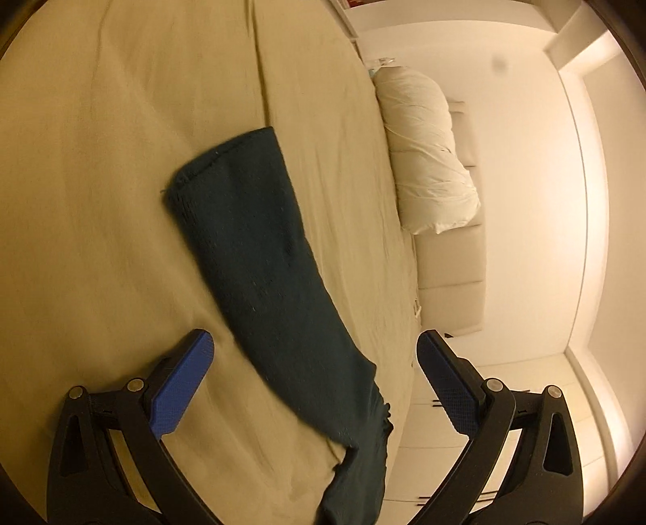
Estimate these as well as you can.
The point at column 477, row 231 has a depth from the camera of 5 feet.
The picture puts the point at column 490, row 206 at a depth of 5 feet.
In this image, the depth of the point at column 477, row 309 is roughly 6 feet.
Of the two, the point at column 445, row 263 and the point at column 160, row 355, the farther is the point at column 445, row 263.
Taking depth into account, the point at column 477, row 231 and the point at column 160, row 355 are 6 feet apart.
